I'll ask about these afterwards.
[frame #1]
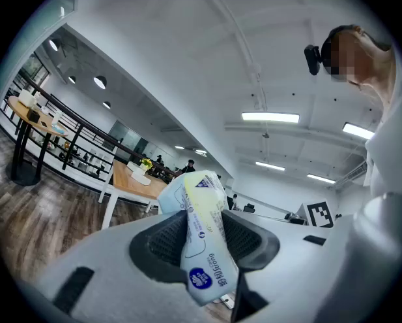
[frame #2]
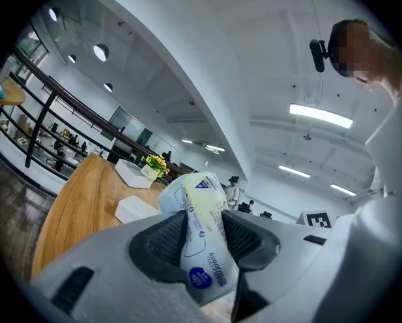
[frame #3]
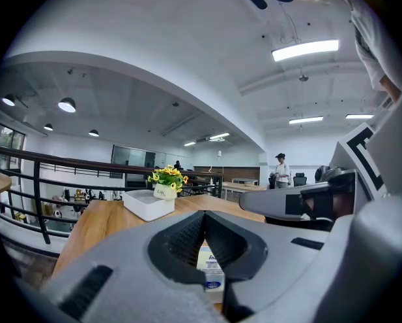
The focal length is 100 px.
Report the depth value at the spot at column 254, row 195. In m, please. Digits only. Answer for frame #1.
4.59
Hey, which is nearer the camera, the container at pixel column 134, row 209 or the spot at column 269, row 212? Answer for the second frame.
container at pixel column 134, row 209
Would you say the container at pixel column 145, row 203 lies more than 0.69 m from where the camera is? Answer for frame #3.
Nope.
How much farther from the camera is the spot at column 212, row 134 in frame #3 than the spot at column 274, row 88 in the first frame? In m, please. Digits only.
4.02
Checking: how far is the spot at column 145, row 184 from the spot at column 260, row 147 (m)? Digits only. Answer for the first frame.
4.40
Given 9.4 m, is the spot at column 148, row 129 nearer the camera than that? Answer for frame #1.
Yep.
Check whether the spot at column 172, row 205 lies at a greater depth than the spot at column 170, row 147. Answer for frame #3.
Nope.
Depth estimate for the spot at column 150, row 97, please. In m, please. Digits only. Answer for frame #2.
4.86
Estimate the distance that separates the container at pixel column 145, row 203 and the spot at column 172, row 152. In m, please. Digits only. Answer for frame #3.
6.68
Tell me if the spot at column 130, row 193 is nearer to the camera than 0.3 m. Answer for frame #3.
Nope.
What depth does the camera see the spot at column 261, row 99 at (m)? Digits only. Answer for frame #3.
2.71
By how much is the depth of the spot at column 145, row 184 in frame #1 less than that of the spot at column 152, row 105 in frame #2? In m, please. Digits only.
4.40
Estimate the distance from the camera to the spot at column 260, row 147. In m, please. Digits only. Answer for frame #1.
3.89
